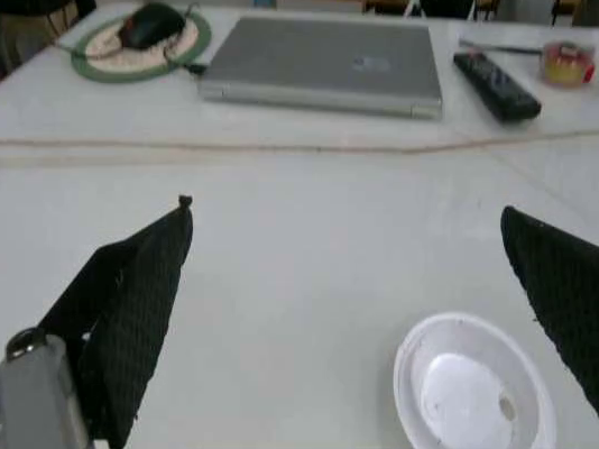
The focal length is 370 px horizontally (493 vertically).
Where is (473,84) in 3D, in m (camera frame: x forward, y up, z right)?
(0.495, 0.146, 0.244)

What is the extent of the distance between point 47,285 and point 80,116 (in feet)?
0.786

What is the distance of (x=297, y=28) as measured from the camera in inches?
23.96

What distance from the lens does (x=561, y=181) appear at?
0.381m

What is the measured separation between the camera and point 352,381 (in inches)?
10.28

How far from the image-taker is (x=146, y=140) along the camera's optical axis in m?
0.450

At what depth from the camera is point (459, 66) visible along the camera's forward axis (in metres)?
0.531

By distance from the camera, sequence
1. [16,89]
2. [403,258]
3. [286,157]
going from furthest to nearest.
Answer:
[16,89] > [286,157] > [403,258]

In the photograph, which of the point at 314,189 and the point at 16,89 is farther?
the point at 16,89

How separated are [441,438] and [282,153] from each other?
0.908ft

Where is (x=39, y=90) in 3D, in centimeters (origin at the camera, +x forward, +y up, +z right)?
(53.9, 14.9, -38.5)

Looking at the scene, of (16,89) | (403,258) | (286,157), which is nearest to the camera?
(403,258)

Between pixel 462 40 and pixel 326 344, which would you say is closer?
pixel 326 344

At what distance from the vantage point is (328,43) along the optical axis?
56.7cm

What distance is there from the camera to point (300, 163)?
413 millimetres

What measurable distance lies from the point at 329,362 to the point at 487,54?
0.488 metres

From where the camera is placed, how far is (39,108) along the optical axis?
505mm

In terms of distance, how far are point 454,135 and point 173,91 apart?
0.387 m

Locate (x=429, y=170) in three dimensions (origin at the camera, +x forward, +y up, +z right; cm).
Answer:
(39.8, 4.5, 14.4)

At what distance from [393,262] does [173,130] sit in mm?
303

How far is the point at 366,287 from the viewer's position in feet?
1.013

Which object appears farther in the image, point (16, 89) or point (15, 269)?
point (16, 89)

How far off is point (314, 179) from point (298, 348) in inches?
6.30
